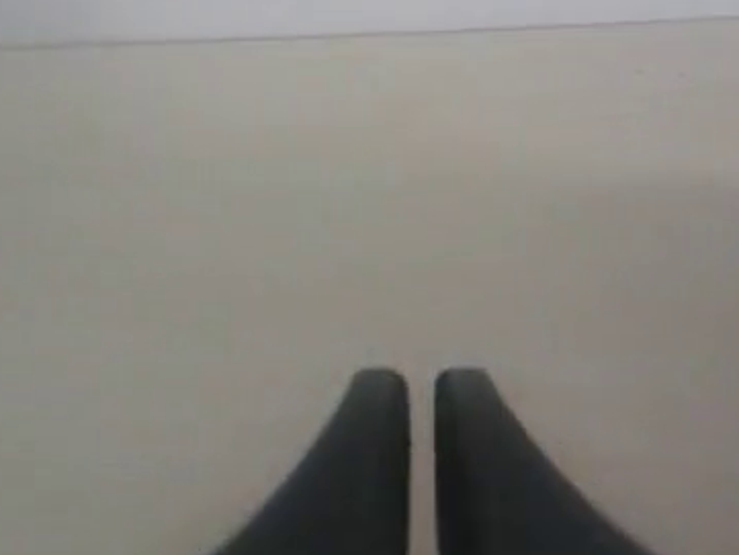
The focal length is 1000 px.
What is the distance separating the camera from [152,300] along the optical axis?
18.51 inches

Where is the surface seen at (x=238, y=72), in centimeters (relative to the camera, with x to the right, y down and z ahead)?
(-7.5, -11.7, 57.4)

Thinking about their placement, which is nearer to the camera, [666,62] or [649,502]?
[649,502]

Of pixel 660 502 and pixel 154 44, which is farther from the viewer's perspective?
pixel 154 44

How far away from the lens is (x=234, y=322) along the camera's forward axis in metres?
0.453

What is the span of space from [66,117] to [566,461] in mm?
347

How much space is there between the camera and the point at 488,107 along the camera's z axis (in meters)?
0.519

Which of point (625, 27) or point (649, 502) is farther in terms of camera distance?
point (625, 27)

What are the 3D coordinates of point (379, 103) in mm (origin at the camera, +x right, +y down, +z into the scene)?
(5, -93, 536)

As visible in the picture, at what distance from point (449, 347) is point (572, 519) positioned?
341 mm

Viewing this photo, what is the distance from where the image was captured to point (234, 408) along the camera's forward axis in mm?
423

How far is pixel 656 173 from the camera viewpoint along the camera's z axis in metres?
0.469

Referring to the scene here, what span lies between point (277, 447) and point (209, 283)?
98 mm

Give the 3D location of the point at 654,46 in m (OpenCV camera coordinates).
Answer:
(0.153, -0.124, 0.528)

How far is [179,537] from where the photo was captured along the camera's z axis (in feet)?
1.279

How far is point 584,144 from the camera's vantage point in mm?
489

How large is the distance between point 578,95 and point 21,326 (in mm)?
293

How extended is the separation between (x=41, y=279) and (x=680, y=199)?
11.90 inches

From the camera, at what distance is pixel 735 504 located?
0.358m

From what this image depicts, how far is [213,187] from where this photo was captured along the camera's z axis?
513 millimetres

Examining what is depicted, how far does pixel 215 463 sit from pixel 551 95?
25.4cm
